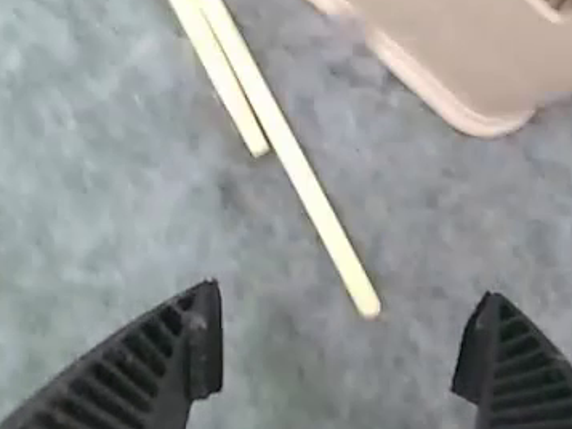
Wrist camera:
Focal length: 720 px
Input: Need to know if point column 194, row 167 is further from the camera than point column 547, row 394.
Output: yes
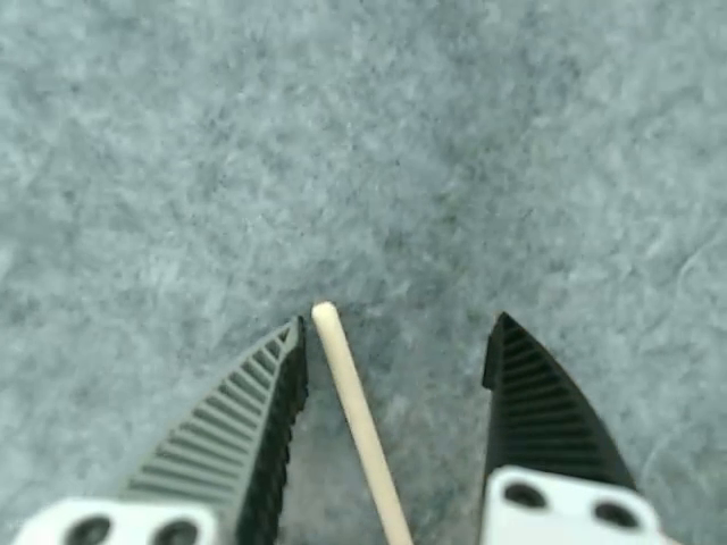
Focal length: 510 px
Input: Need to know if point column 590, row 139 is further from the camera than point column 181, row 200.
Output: yes
